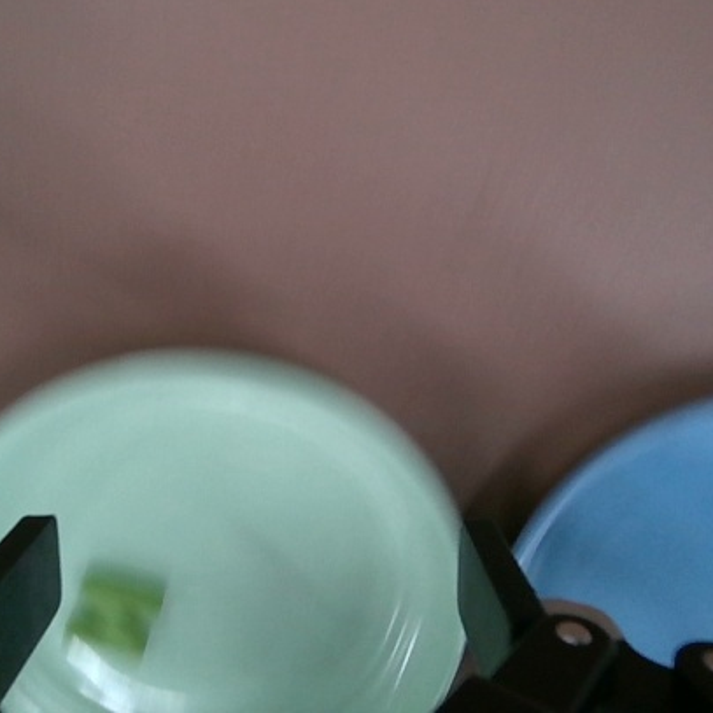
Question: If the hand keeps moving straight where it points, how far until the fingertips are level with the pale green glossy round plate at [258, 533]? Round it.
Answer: 9 cm.

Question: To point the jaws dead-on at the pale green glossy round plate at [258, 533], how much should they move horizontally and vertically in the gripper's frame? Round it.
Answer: Left: 1 cm, then down: 3 cm.

